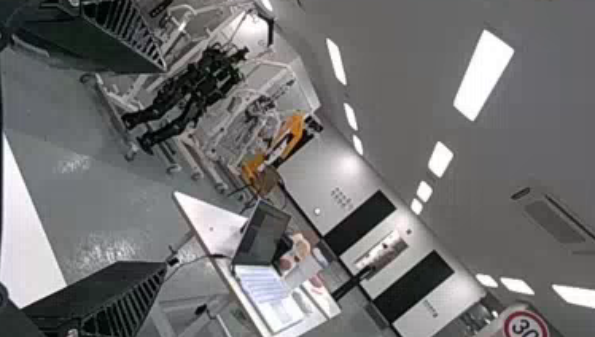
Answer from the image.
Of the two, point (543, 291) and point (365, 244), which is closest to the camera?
The closer one is point (543, 291).

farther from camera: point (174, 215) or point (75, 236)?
It's point (174, 215).

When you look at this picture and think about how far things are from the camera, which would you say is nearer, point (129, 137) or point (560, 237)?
Point (129, 137) is closer to the camera.

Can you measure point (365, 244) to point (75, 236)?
Close to 7.63 metres.

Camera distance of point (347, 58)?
Depth: 5.33 metres.

